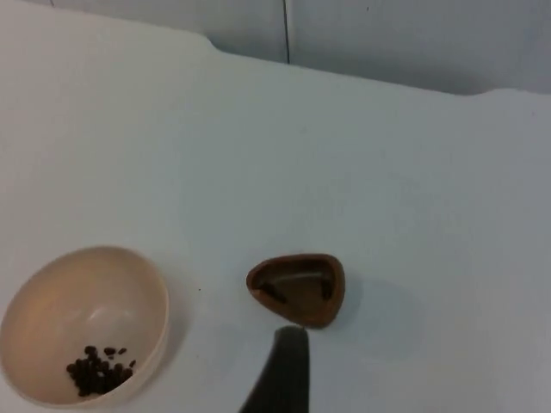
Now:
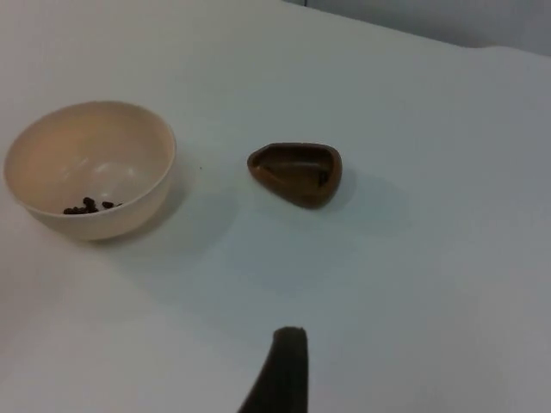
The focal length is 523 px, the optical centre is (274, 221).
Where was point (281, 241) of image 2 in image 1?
hidden
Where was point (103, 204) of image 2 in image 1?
[106, 352]
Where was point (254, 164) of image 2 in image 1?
[253, 285]
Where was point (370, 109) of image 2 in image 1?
[367, 190]
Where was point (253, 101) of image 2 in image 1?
[244, 195]
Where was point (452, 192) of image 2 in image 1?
[464, 287]
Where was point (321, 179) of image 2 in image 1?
[325, 291]
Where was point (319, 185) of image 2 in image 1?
[323, 298]
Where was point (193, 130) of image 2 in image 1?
[186, 241]
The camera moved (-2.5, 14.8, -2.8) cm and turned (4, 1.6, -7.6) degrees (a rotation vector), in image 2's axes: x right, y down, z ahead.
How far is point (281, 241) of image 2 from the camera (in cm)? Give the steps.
Match in image 1: hidden, so can't triangulate
Depth ≈ 48.2 cm
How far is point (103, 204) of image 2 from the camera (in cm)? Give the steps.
Match in image 1: (106, 352)
Lens distortion: small
Corrected for the turn = (106, 352) rotated by (-4, -1.6, 7.6) degrees = (68, 368)
Disparity in y = 368 − 204 = 164 px
Pixels from centre = 368 − 221 = 147 px
Depth = (focal length × move down − pixels from centre × move ahead) / disparity = (523 × 14.8 − 147 × (-2.8)) / 164 = (7740.4 − (-411.6)) / 164 = 8152 / 164 = 49.7 cm
